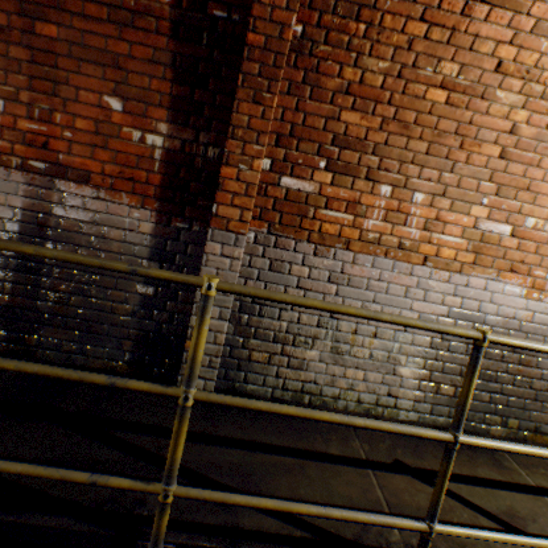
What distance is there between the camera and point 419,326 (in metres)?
1.93

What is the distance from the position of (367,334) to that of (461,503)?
1.20 meters

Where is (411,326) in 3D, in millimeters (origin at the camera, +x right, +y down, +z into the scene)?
(608, 220, 1927)

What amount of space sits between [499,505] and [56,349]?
127 inches

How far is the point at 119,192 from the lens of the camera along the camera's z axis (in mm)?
3013

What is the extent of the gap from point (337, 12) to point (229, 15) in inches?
27.4

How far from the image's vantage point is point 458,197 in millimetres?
3186

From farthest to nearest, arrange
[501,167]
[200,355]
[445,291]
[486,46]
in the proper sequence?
[445,291], [501,167], [486,46], [200,355]

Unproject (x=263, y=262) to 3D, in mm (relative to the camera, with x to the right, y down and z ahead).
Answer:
(-82, -109, 3239)

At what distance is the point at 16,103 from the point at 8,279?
1268mm

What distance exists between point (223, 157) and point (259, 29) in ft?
2.72

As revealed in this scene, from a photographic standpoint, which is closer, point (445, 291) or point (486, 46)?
point (486, 46)

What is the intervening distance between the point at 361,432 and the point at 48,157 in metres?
3.04

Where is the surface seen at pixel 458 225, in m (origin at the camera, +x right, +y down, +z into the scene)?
(1.43, -0.40, 3.26)

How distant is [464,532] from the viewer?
2.21m

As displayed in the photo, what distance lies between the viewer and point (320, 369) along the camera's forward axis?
3.51 metres

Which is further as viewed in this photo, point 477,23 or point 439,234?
point 439,234

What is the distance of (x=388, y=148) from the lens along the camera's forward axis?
119 inches

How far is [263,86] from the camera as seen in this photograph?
260 cm

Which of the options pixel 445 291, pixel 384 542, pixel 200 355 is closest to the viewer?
pixel 200 355

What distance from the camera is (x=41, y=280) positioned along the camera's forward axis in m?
3.15

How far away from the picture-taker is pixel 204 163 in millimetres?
2987

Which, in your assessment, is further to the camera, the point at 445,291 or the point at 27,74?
the point at 445,291
